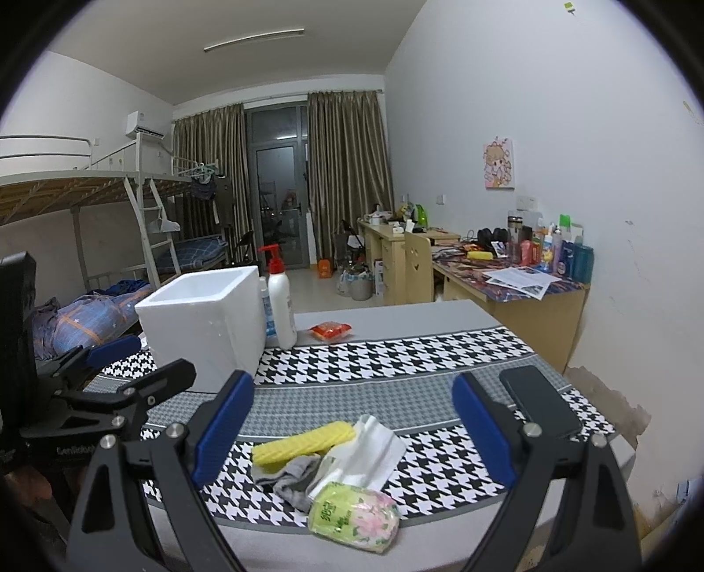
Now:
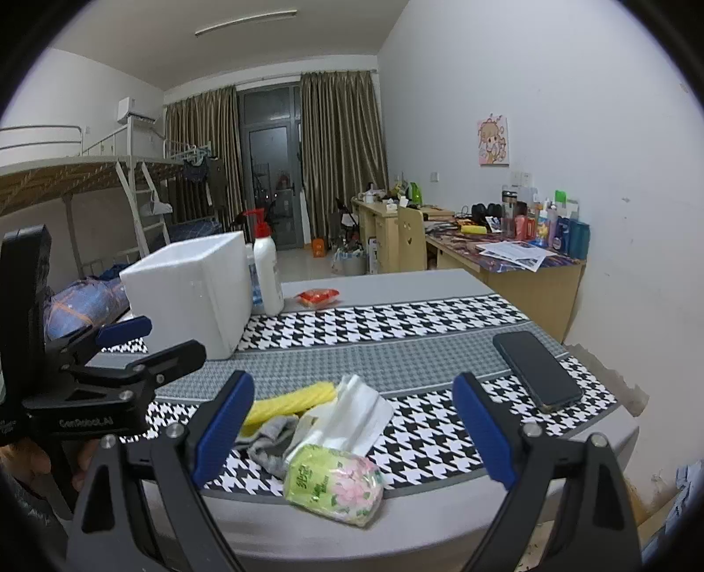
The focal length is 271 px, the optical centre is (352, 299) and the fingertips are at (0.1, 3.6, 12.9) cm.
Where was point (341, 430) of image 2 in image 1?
[359, 468]
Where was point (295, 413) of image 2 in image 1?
[316, 452]
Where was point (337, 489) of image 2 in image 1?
[359, 521]
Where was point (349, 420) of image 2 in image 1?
[366, 458]
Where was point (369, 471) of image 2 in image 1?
[387, 505]
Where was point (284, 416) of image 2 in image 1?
[306, 456]
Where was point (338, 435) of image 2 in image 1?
[356, 472]
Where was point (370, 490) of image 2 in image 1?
[388, 522]
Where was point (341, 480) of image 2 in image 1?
[362, 514]
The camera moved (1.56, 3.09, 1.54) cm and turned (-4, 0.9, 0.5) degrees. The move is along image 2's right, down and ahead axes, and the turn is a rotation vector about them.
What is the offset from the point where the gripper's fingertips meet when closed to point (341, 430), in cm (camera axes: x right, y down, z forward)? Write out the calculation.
Same point in image 1: (359, 468)
Lens distortion: too large to triangulate
Depth by eye ≈ 23.3 cm
Right of the camera ≈ -1.1 cm
Down from the camera ≈ 12.3 cm
Offset = (right, down, depth) - fingertips = (-1.1, 12.3, 23.3) - (0.1, 3.6, 12.9) = (-1.2, 8.7, 10.4) cm
Is that point where the fingertips would close? no
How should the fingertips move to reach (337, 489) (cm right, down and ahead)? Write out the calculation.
Same point in image 1: (359, 521)
Lens distortion: too large to triangulate
Depth by eye ≈ 16.4 cm
Right of the camera ≈ -1.1 cm
Down from the camera ≈ 14.0 cm
Offset = (right, down, depth) - fingertips = (-1.1, 14.0, 16.4) - (0.1, 3.6, 12.9) = (-1.2, 10.4, 3.5) cm
Is that point where the fingertips would close? no
